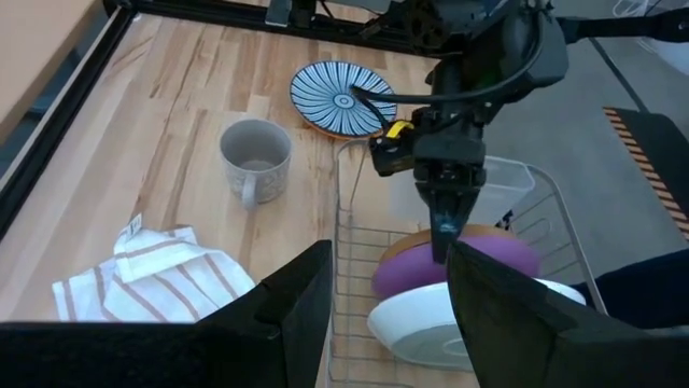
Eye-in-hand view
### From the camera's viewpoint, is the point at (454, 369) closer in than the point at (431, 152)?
no

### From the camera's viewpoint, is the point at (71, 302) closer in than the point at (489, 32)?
no

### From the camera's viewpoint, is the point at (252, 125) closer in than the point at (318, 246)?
no

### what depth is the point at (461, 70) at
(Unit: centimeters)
33.6 cm

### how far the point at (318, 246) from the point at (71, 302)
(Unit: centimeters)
47.7 cm

